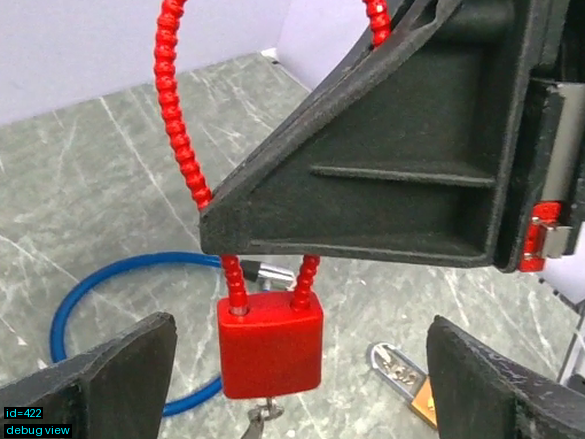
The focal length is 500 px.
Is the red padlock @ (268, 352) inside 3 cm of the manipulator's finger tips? yes
